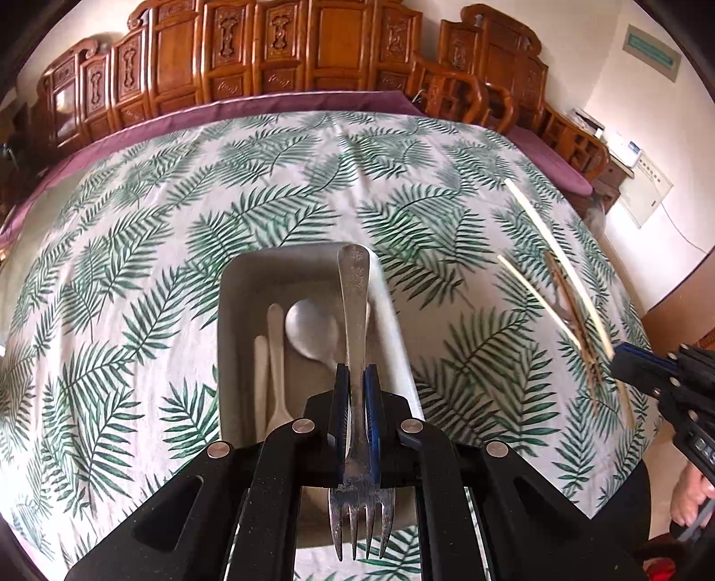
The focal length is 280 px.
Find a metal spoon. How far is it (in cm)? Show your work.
Position in the image: (310, 330)
Opposite edges: (286, 315), (337, 345)
Size in the image = √((337 - 286)² + (345 - 315)²) = 59 px
Physical size ≈ 4.8 cm
Distance from the camera = focal length × physical size / size in the image = 280 × 4.8 / 59 = 22.8 cm
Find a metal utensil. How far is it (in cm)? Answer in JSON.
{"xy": [355, 298], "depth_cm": 14.1}
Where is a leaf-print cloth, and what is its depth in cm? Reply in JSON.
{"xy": [134, 268], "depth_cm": 23.9}
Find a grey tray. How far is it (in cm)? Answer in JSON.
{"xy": [232, 313], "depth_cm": 19.6}
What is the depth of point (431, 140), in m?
0.472
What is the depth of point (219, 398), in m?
0.143
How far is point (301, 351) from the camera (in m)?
0.212
